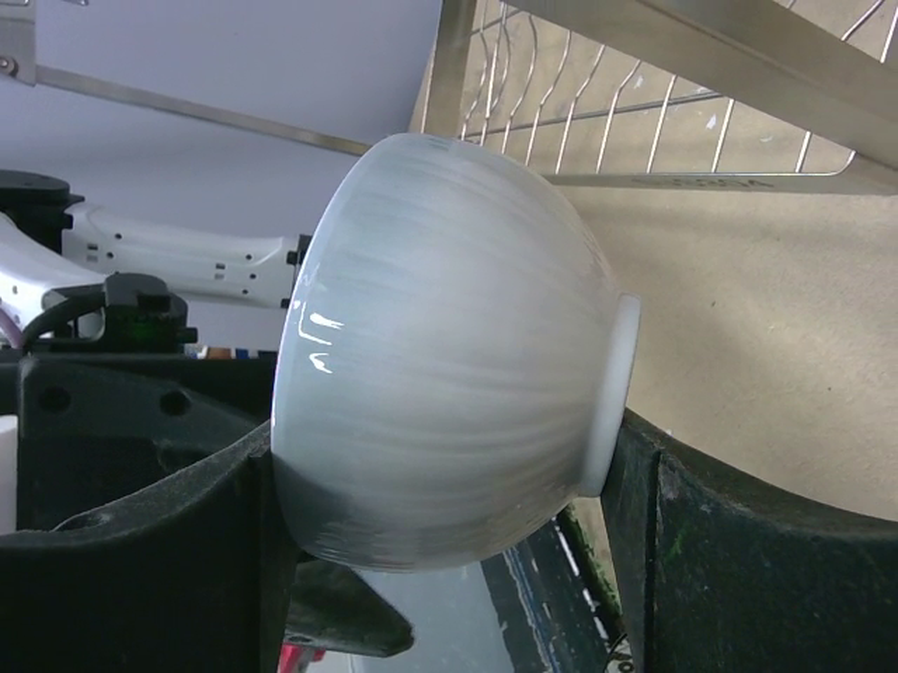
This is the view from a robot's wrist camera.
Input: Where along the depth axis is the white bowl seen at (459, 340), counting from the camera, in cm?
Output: 10.2 centimeters.
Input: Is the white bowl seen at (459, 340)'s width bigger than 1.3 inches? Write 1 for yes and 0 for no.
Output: 1
